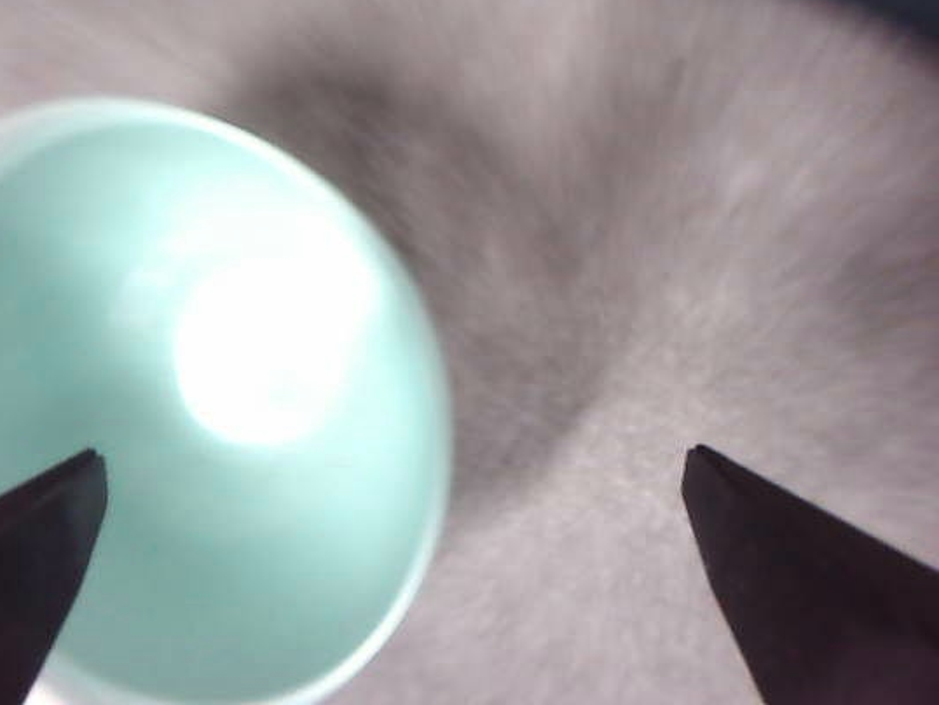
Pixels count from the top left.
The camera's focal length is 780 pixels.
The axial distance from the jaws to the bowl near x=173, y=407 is 7.1cm.
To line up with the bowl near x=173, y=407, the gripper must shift left.
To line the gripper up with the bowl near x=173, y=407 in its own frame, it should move 5.7cm left and 2.9cm down.
